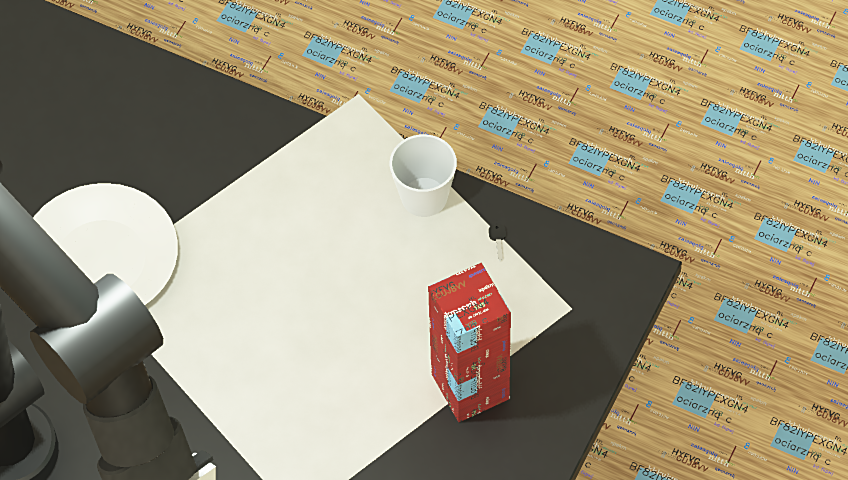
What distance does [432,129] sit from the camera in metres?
4.05

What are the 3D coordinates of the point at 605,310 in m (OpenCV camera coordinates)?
(0.218, 0.085, 3.146)

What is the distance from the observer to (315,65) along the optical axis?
4.11 m

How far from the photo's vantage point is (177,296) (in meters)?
3.17

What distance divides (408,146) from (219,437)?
16.77 inches

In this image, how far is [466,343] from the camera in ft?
9.55

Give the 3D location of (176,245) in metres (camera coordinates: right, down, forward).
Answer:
(-0.300, 0.007, 3.176)

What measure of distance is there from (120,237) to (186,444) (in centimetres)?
67.9

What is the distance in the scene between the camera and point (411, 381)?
3.10m

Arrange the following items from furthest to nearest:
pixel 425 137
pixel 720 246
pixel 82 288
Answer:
pixel 720 246, pixel 425 137, pixel 82 288

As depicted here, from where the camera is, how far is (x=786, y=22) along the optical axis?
413.6 centimetres

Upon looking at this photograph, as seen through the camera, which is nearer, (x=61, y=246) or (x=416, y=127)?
(x=61, y=246)

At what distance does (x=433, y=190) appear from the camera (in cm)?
314.1

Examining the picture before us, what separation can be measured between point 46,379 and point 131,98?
15.95 inches

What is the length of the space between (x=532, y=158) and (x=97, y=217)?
988 mm

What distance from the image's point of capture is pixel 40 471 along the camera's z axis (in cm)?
302.1

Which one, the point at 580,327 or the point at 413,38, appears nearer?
the point at 580,327
